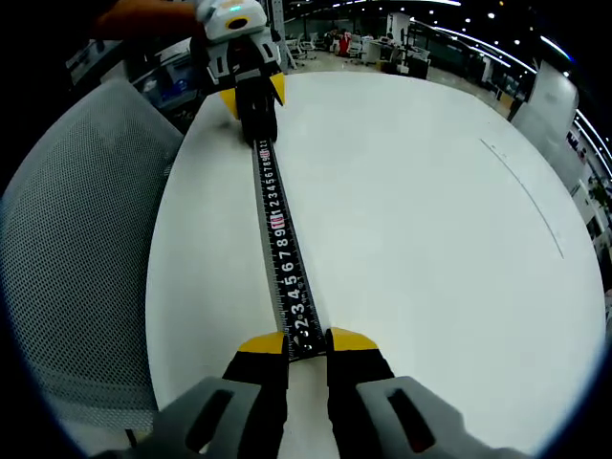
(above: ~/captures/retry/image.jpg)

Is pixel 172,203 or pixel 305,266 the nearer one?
pixel 305,266
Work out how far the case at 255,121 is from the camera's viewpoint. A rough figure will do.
8 in
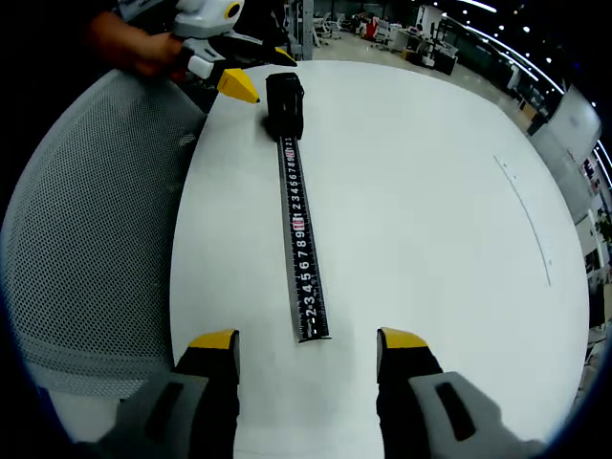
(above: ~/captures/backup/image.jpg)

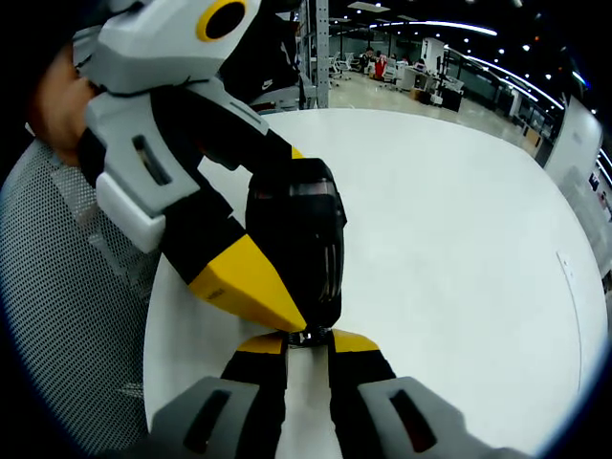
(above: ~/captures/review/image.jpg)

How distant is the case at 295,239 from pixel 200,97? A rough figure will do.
4 in
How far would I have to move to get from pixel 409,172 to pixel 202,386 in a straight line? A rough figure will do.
11 in
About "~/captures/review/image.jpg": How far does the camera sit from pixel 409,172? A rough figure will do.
9 in
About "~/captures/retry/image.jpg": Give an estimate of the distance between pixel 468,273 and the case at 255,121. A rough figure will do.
11 in
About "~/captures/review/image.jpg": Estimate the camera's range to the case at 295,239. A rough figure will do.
3 in
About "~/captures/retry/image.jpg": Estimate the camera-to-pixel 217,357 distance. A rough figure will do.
5 in
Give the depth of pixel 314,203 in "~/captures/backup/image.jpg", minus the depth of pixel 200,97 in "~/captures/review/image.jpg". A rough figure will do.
5 in
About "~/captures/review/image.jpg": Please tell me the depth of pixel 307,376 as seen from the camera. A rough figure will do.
4 in
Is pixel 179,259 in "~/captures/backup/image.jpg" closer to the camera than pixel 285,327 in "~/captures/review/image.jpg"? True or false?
false
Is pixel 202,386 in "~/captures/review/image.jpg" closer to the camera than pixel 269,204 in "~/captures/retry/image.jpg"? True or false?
true
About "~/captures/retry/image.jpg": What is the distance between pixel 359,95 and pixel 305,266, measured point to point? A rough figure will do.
16 in
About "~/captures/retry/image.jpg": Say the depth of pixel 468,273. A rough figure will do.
6 in
